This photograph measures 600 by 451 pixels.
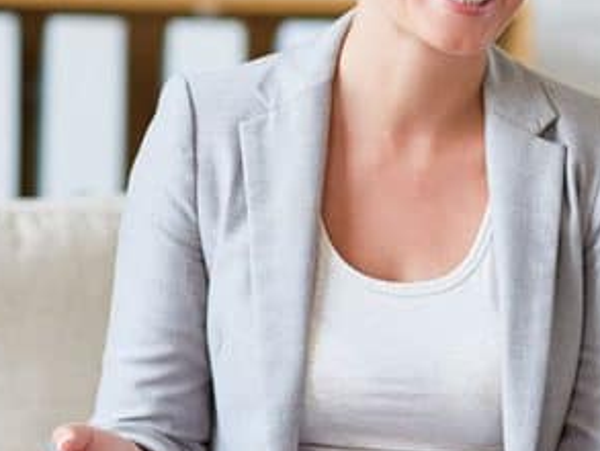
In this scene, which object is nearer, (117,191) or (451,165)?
(451,165)

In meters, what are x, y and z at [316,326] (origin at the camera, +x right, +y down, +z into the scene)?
(0.01, 0.09, 3.05)

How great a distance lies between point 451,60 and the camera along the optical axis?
3.15 meters

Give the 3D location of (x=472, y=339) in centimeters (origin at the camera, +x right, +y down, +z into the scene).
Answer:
(15, 10, 304)

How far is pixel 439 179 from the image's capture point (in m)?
3.20

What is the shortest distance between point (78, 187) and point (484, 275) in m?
2.37

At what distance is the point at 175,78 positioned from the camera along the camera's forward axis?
3.21 metres

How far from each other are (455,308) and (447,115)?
24cm

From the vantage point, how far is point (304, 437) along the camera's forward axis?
10.0ft

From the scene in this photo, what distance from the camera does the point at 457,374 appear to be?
301cm

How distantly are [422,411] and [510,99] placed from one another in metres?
0.34

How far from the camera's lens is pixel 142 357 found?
3.05 meters

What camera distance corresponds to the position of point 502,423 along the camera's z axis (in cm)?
303

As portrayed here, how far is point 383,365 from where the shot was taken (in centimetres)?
301

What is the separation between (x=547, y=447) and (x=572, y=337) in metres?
0.10

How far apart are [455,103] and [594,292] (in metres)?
0.23

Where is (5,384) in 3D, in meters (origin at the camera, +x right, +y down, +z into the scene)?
(-0.29, 0.16, 3.54)

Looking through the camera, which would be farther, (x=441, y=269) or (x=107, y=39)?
(x=107, y=39)

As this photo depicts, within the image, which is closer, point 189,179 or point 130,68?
point 189,179

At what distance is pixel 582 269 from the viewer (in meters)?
3.12

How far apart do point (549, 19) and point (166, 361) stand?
3019mm
